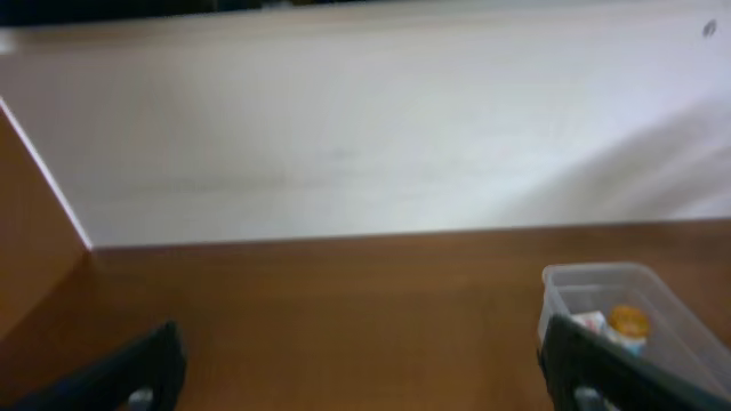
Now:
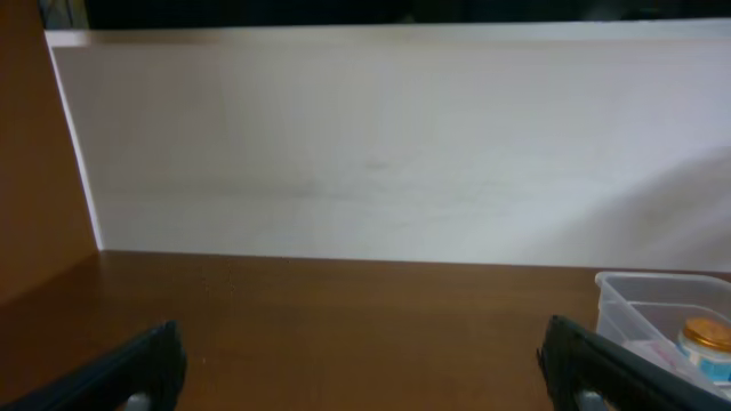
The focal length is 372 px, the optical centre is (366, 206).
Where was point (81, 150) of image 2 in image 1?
[41, 157]
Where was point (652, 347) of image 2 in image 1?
hidden
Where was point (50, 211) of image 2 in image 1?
[30, 226]
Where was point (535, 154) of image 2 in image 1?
[500, 131]
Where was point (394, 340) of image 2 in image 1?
[374, 327]
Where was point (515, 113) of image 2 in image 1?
[480, 93]
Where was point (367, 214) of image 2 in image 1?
[341, 195]
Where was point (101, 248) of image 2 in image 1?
[90, 246]
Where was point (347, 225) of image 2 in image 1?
[324, 206]
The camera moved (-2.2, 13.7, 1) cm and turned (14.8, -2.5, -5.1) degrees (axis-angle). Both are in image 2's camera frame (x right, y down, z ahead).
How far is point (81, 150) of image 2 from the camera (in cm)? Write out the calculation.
Same point in image 1: (41, 157)
Lens distortion: small
Without the rotation = (41, 157) rotated by (-14.8, 2.5, 5.1) degrees = (73, 227)
Disparity in y = 227 − 150 = 77 px
Pixels from centre = 227 − 206 = 21 px
Depth = (focal length × move down − pixels from centre × move ahead) ÷ disparity = (372 × 13.7 − 21 × 1) ÷ 77 = (5096.4 − 21) ÷ 77 = 5075.4 ÷ 77 = 65.9 cm
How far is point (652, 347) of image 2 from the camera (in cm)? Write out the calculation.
Same point in image 1: hidden, so can't triangulate
Depth by eye ≈ 31.4 cm
